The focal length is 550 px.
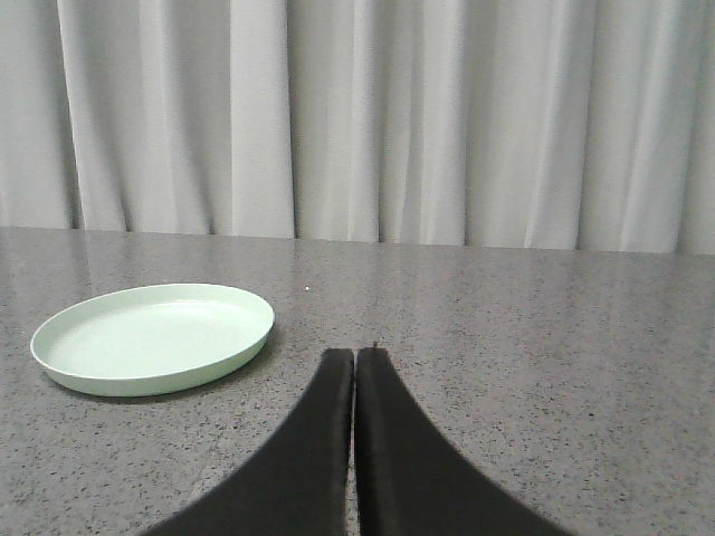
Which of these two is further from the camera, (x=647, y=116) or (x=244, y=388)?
(x=647, y=116)

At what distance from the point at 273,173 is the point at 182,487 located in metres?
0.535

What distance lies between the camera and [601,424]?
0.346m

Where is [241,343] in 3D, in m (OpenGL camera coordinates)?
(-0.091, -0.076, -0.433)

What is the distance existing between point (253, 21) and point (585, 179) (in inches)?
20.08

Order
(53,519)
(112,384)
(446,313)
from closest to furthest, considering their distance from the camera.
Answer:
(53,519), (112,384), (446,313)

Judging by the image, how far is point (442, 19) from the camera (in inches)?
28.01

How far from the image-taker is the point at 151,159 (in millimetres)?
769

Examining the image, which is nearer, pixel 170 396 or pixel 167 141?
pixel 170 396

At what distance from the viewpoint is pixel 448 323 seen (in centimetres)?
48.0

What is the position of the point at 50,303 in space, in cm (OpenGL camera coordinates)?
(-28.0, -5.2, -50.6)

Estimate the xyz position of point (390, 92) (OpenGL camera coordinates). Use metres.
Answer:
(0.046, 0.215, -0.768)

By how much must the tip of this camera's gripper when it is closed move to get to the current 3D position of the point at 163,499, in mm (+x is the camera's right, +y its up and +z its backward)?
(-96, -95, -153)

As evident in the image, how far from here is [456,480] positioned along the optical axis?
7.0 centimetres

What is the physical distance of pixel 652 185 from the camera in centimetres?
74.4

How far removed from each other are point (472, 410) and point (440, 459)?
0.295 meters

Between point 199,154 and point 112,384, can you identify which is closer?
point 112,384

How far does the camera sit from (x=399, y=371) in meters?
0.398

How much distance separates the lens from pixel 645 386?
394 mm

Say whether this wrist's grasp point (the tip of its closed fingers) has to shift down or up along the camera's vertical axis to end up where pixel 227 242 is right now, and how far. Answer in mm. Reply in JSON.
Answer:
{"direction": "up", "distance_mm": 35}

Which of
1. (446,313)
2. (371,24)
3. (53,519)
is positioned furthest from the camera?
(371,24)

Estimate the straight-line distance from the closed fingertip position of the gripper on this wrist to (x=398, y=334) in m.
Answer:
0.341

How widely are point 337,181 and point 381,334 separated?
369 millimetres

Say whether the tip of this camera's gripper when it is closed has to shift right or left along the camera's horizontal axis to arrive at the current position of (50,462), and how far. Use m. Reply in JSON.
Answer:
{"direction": "left", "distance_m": 0.165}

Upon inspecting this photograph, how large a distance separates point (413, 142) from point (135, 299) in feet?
1.443

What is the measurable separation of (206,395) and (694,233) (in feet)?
2.318

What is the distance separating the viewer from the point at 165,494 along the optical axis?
0.278 metres
